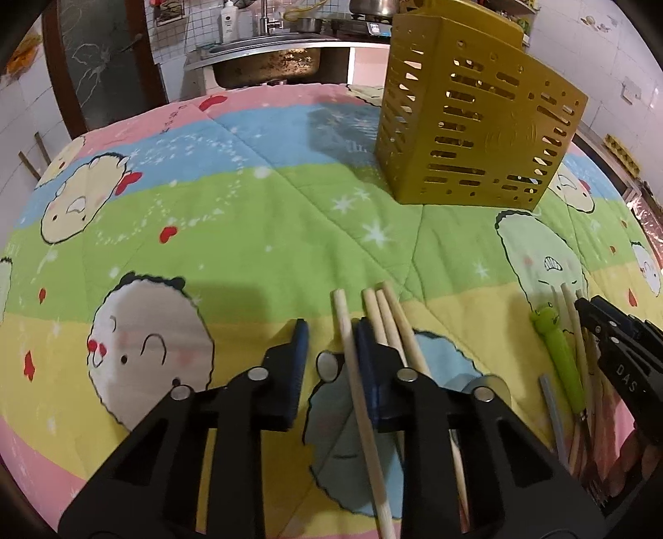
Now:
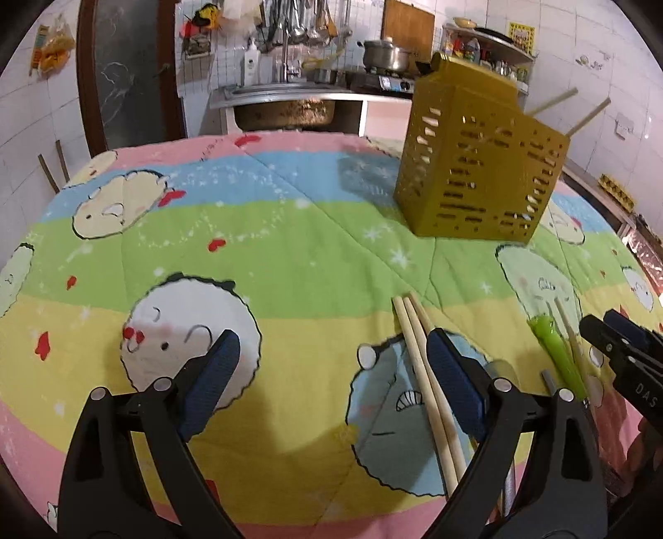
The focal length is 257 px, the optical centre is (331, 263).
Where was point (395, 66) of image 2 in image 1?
[384, 12]
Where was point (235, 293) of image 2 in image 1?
[185, 293]
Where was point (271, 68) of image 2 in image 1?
[250, 23]
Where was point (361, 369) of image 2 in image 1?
[321, 382]
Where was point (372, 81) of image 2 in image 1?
[359, 28]
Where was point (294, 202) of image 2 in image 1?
[253, 171]
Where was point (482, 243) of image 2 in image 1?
[480, 210]
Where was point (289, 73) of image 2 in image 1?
[270, 25]
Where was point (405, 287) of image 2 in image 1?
[381, 273]
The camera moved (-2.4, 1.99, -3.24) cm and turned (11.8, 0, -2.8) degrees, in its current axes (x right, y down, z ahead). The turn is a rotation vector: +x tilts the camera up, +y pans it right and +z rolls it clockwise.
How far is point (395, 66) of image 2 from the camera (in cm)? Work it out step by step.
In image 1: (384, 12)
Lens distortion: too large to triangulate
Depth: about 98.1 cm
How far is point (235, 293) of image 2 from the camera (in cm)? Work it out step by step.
In image 1: (185, 293)
Lens distortion: too large to triangulate
Depth: about 15.5 cm
